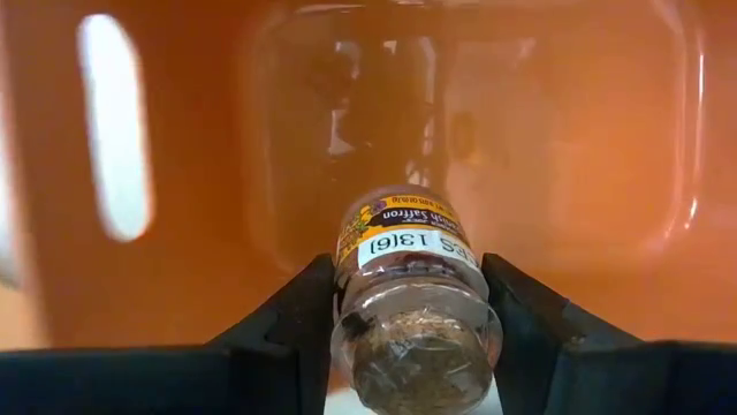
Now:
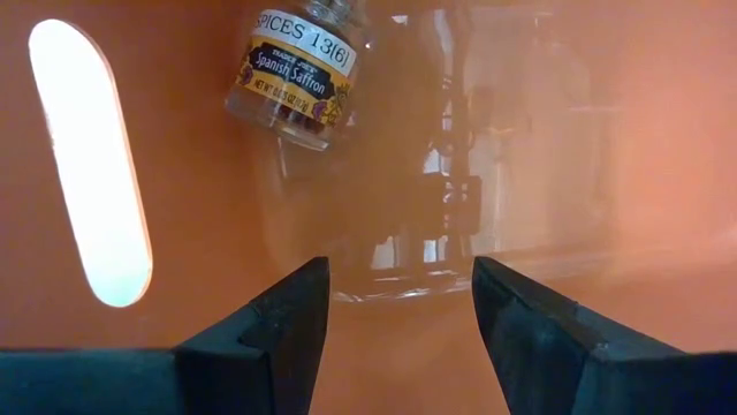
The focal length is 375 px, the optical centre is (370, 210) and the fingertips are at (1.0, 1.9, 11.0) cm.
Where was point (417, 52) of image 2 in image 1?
[403, 79]
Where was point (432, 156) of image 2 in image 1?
[413, 177]
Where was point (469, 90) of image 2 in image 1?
[448, 119]
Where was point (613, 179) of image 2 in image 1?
[564, 202]
